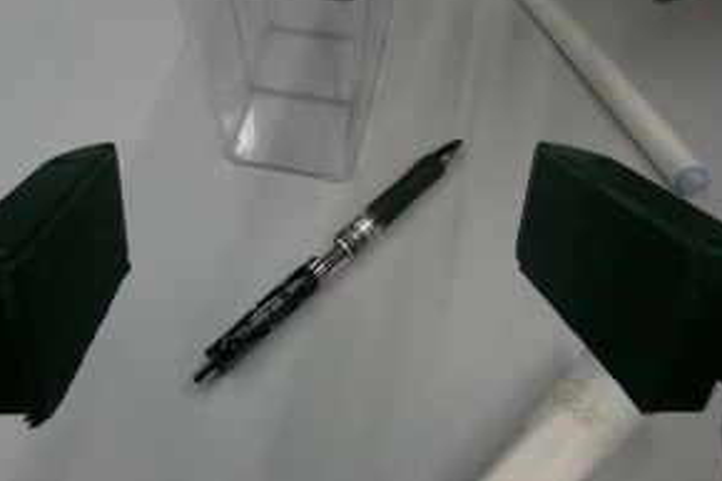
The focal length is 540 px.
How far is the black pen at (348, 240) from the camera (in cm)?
22.1
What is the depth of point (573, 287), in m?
0.093
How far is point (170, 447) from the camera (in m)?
0.195
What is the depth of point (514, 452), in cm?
16.7
